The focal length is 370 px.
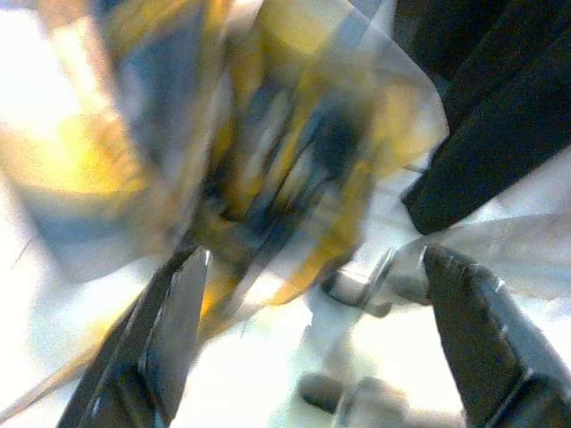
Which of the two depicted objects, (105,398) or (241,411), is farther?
(241,411)

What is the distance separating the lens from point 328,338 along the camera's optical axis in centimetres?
82.5

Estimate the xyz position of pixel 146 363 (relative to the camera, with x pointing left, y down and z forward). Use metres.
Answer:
(0.027, 0.029, 0.068)

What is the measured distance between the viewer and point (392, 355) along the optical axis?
0.827 m

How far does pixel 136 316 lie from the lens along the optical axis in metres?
0.072

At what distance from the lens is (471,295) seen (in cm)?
8.4

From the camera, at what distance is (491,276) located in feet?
0.280

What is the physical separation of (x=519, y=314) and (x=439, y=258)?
0.104 feet

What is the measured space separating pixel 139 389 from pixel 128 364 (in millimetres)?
10

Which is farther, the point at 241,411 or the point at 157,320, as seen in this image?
the point at 241,411

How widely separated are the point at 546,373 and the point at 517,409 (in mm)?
13

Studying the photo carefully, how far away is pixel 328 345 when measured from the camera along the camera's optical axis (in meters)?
0.819

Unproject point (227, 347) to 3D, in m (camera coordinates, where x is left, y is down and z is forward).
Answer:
(0.129, 0.297, 0.784)

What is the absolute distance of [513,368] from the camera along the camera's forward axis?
0.222 feet

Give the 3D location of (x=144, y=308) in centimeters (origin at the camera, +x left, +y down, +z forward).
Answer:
(3.0, 2.0, 7.4)

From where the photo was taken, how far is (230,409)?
0.751m

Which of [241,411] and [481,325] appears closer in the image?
[481,325]

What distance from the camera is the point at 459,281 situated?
0.091 m

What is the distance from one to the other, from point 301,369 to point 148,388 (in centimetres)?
78.9

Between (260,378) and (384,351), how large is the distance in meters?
0.290

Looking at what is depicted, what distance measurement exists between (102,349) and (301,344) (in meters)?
0.795
